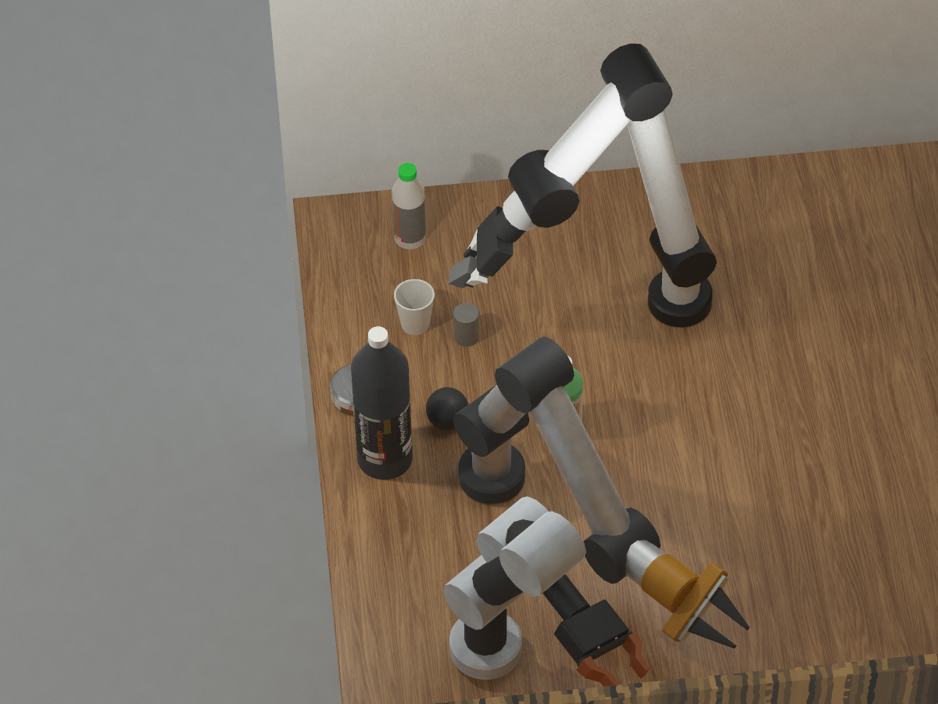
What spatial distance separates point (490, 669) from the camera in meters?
4.770

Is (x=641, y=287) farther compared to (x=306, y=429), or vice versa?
(x=306, y=429)

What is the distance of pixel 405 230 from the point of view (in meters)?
5.289

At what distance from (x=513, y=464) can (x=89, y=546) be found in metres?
1.280

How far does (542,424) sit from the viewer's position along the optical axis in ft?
15.429

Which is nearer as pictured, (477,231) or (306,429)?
(477,231)

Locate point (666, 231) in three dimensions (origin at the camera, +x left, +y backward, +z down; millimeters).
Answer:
(-312, -5047, -191)

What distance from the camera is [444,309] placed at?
5.244 metres

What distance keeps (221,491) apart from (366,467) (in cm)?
109.7

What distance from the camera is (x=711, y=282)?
17.295 ft

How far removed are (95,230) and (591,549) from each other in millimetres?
2036

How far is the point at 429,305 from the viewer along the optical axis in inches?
202.91

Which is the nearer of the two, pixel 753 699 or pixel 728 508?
pixel 753 699

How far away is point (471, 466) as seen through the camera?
500.0 centimetres

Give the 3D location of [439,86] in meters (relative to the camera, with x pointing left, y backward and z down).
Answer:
(0.049, -5.381, -0.447)

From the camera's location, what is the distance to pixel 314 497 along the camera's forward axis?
6.059m

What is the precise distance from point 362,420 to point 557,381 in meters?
0.388
